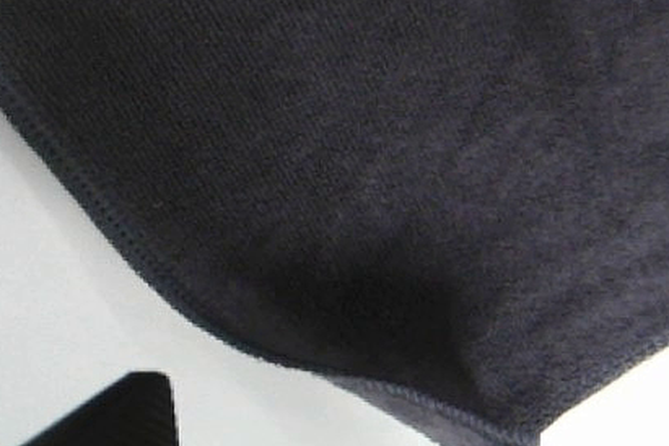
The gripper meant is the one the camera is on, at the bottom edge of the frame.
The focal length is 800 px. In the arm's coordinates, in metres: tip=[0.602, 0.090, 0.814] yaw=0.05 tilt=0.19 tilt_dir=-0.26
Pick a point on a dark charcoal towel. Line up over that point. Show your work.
Dark charcoal towel: at (451, 135)
Spot straight below the gripper: (392, 216)
Offset right in the image ~ 0.014 m
Offset up in the image ~ 0.020 m
Image right, in the arm's axes = (cos(yaw), sin(yaw)) = (cos(0.05), sin(0.05)) = (0.999, 0.050)
Image up, in the arm's axes = (-sin(yaw), cos(yaw)) = (-0.050, 0.999)
Move = offset right * image right + offset up * image up = 0.014 * (0.999, 0.050) + 0.020 * (-0.050, 0.999) = (0.013, 0.021) m
New position = tip + move = (0.602, 0.090) + (0.013, 0.021) = (0.615, 0.111) m
Length of the move = sqrt(0.013**2 + 0.021**2) = 0.025 m
Lined up before the move (within 0.02 m)? 0.025 >= 0.02, so no
